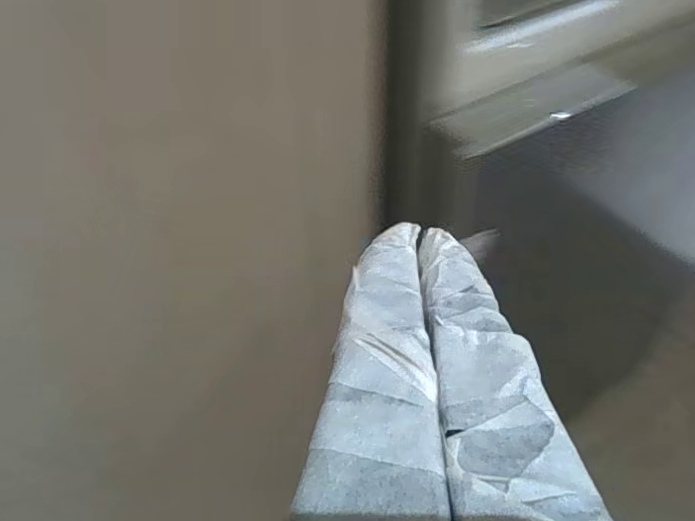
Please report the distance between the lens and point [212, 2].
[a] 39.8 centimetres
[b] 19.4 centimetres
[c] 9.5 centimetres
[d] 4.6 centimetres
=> a
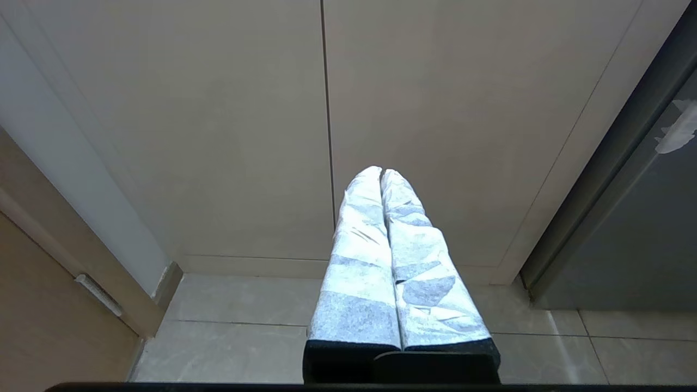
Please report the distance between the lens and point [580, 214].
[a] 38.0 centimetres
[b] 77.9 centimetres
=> b
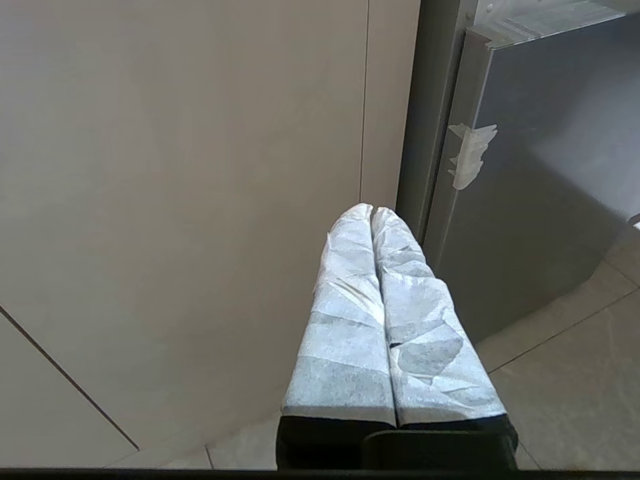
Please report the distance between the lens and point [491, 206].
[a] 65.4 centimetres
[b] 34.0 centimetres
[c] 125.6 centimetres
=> a
